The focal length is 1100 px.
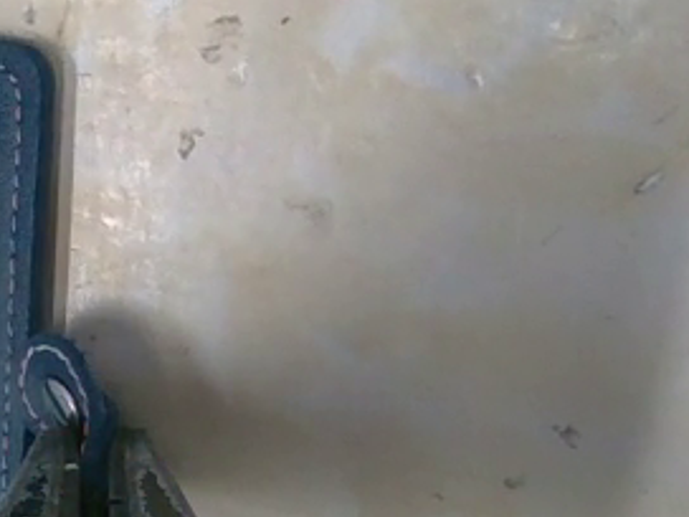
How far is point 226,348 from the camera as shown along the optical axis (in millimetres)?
139

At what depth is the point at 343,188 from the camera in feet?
0.424

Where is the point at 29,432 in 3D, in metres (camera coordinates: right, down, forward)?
(-0.044, 0.024, 0.148)

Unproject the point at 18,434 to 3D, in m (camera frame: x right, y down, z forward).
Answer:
(-0.045, 0.024, 0.147)

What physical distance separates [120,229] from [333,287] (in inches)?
1.15

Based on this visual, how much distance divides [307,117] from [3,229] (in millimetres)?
43

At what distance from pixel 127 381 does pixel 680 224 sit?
0.071 metres

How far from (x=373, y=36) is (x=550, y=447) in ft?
0.164

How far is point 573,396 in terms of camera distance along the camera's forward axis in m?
0.127

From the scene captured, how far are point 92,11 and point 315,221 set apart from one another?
0.125 feet

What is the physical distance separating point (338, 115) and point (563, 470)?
0.047 meters

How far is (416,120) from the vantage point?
0.125 m

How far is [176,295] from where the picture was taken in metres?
0.140

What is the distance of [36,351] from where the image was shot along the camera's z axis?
0.141 metres

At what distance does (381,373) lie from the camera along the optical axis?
0.133 metres

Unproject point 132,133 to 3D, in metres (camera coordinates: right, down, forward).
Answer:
(-0.027, -0.016, 0.136)

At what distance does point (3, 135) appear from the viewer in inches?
5.33

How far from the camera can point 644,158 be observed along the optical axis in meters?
0.118
